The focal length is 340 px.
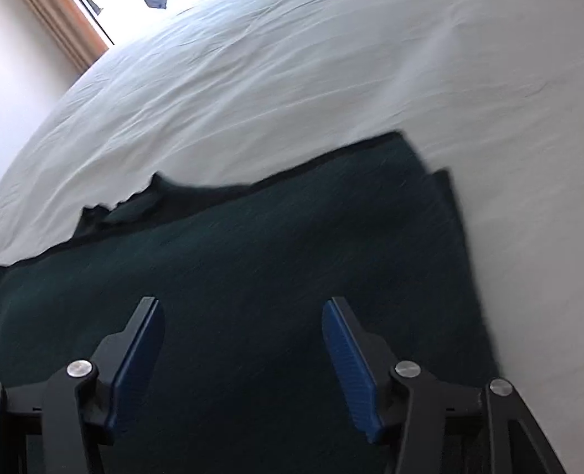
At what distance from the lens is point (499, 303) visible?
0.492 ft

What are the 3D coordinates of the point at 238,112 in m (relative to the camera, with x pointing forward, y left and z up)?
(0.342, 0.054, 0.133)

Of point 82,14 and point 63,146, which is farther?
point 82,14

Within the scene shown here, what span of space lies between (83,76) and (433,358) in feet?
4.34

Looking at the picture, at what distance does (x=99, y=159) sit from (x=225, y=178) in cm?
24.7

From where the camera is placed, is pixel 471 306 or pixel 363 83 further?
pixel 363 83

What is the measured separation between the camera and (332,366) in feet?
0.49

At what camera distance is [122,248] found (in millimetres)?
251

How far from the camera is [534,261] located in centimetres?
15.3

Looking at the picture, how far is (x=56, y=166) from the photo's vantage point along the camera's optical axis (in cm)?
47.1

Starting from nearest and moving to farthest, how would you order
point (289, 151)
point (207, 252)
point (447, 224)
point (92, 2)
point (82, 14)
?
point (447, 224), point (207, 252), point (289, 151), point (82, 14), point (92, 2)

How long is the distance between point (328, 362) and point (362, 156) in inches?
5.28

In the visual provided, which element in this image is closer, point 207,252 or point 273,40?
point 207,252

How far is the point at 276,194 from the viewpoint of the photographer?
232 mm

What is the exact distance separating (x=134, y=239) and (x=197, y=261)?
0.08m

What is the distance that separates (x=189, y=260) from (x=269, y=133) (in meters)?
0.14

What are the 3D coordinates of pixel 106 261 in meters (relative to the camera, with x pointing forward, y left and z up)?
(0.247, 0.149, -0.022)

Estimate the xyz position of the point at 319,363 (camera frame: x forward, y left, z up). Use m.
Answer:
(0.153, -0.014, -0.059)

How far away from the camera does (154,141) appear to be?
1.224 feet

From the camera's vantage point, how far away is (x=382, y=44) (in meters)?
0.33

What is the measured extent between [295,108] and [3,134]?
6.066ft

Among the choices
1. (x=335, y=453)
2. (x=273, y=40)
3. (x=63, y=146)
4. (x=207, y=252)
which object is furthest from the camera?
(x=63, y=146)

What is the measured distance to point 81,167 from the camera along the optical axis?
417mm
